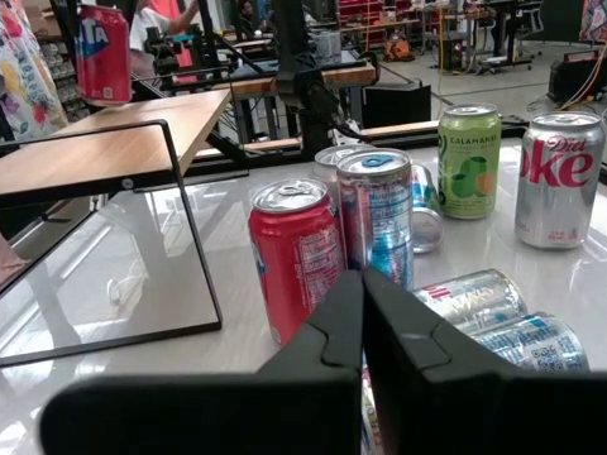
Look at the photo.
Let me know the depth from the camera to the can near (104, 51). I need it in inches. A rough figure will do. ~21 in
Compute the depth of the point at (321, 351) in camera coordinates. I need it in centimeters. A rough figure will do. ~7 cm
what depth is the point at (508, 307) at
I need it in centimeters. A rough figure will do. ~27 cm
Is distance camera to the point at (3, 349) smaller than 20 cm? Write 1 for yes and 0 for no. 0
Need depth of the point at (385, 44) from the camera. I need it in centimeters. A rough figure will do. ~312 cm
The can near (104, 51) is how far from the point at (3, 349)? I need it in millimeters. ~376 mm
